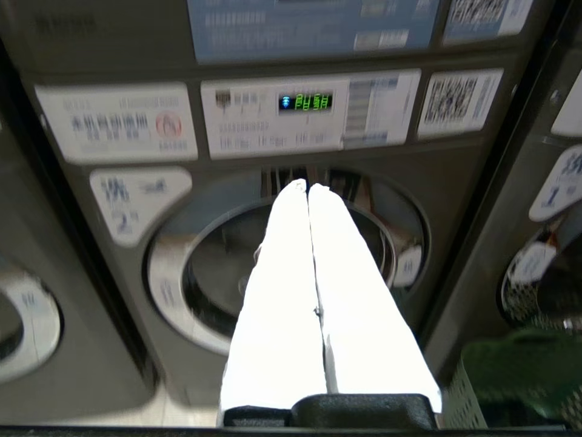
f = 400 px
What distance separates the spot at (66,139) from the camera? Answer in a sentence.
I'd say 51.6cm.

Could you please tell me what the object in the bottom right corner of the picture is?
It is a green plastic basket.

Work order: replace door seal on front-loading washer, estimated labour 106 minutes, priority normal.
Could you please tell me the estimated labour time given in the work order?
106 minutes

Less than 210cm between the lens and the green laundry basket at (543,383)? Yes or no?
Yes.

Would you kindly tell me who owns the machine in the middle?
I can't tell from the photo.

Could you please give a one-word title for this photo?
Laundromat

